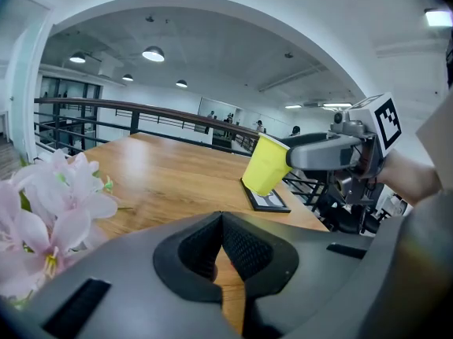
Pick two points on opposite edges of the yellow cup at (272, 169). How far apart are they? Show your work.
Real size ≈ 5.4 cm
Opposite edges: (250, 160), (286, 175)
Size in pixels = √((286 - 250)² + (175 - 160)²) = 39 px
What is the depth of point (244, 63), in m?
3.545
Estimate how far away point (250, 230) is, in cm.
7.3
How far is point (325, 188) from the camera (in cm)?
142.1
